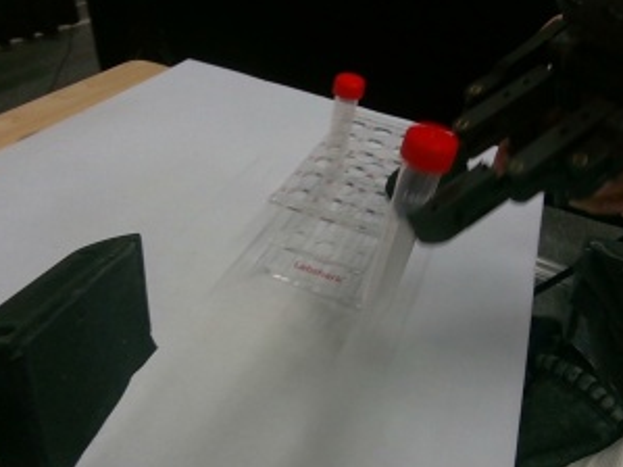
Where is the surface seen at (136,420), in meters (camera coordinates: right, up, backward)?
(-0.099, -0.105, -0.254)

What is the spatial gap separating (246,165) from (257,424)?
271 mm

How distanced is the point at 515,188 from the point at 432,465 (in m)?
0.162

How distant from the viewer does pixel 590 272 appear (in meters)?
0.086

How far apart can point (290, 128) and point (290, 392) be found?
33.5cm

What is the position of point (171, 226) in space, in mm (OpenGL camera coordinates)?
(-117, 6, -380)

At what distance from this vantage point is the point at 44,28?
2.226m

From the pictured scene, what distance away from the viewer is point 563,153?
0.176 metres

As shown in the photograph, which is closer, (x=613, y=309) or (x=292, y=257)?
(x=613, y=309)

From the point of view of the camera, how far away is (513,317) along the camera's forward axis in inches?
13.27

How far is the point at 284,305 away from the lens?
328mm

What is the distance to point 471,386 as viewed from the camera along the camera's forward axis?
28.9cm

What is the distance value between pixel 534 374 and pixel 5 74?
90.46 inches

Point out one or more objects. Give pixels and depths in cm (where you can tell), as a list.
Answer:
- clear rack (332, 232)
- held tube (426, 157): 17.6 cm

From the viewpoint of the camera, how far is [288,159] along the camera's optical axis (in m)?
0.476

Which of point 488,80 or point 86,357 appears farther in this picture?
point 488,80

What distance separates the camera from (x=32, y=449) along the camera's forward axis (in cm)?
6.1

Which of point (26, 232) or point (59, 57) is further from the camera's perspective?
point (59, 57)
